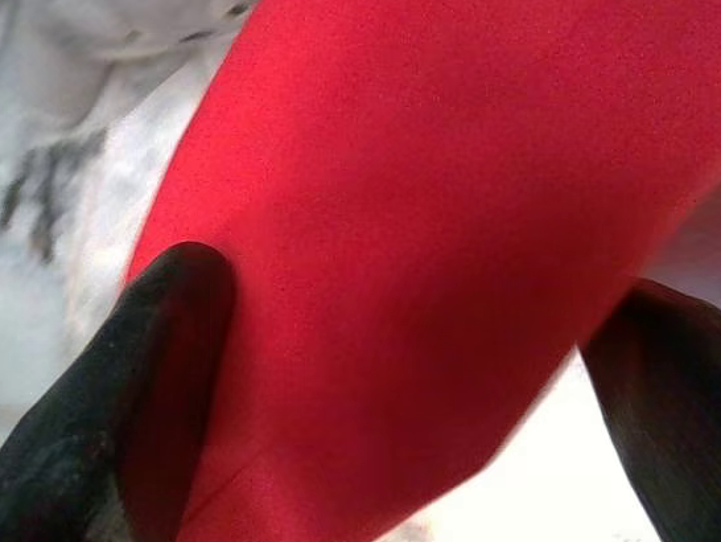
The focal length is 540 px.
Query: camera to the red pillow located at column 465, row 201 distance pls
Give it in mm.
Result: Somewhere near 82 millimeters.
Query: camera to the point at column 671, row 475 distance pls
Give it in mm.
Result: Somewhere near 69 millimeters.
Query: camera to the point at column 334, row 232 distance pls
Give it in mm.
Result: Somewhere near 82 millimeters.
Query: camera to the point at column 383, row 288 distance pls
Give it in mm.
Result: Somewhere near 83 millimeters.
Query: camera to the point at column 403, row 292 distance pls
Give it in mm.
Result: Somewhere near 82 millimeters.
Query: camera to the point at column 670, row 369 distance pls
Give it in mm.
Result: Somewhere near 69 millimeters.
